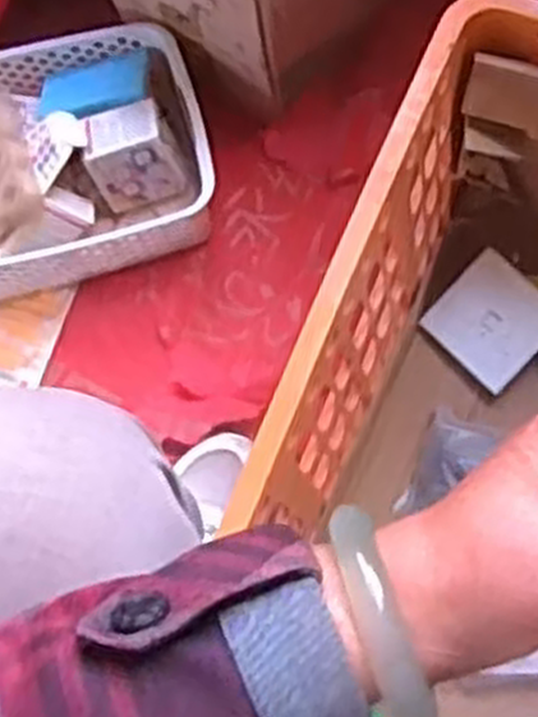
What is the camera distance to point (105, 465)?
1.284 ft

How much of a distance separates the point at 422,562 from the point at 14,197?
0.623 m

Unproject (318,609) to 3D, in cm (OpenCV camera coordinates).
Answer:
(1.6, 7.3, 30.6)

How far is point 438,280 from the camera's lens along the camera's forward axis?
32.07 inches

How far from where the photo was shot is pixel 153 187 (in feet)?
2.794

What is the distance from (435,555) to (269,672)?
5.8cm

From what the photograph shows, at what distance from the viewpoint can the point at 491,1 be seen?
599 millimetres

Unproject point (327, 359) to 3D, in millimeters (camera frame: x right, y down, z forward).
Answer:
(34, 0, 579)

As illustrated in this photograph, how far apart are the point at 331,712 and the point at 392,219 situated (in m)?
0.365

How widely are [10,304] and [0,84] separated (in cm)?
19.2

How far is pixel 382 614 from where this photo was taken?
306 millimetres

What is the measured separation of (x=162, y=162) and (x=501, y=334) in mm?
313

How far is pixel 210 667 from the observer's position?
1.004 ft

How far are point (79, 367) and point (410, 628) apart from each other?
0.624 meters

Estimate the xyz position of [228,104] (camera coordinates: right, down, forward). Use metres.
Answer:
(-0.036, -0.230, 0.901)

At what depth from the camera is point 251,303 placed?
865mm

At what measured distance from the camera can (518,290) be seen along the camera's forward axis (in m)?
0.784

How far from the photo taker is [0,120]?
86.0 centimetres
